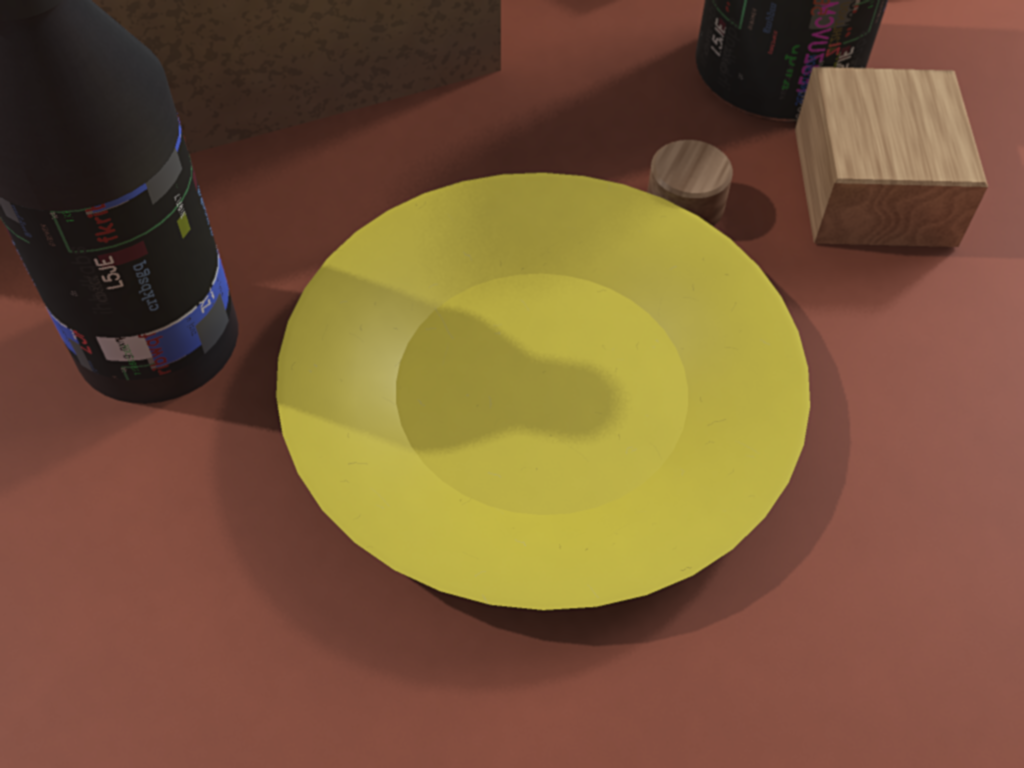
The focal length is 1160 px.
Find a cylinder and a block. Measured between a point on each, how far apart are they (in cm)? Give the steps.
Cylinder: pixel (692, 178), depth ≈ 45.1 cm
Block: pixel (888, 157), depth ≈ 44.0 cm
Difference across the image ≈ 7.3 cm
Depth difference = 45.1 - 44.0 = 1.1 cm
Distance = √(difference across the image² + depth difference²) = √(7.3² + 1.1²) = 7.4 cm
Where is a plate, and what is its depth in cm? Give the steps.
Pixel: (543, 391)
Opposite edges: (278, 367), (807, 415)
Apparent span = √((807 - 278)² + (415 - 367)²) = 531 px
Real span ≈ 18.2 cm
Depth = focal length × real span / apparent span = 1160 × 18.2 / 531 = 39.8 cm
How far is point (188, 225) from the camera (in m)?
0.369
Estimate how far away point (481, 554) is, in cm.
36.9
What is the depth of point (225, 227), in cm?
46.4
